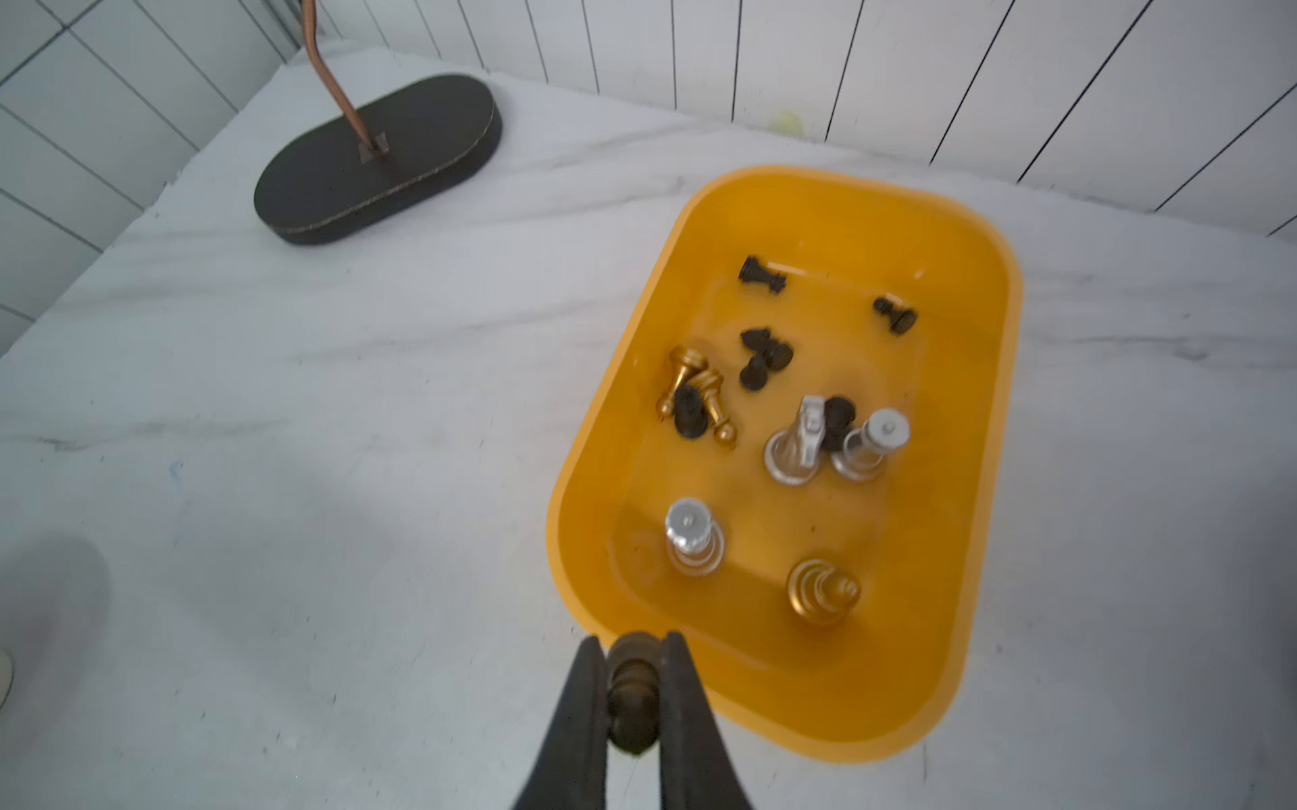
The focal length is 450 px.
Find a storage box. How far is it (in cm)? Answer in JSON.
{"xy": [835, 210], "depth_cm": 25.5}
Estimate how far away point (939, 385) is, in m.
0.237
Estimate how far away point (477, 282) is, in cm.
33.9
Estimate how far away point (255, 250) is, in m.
0.387
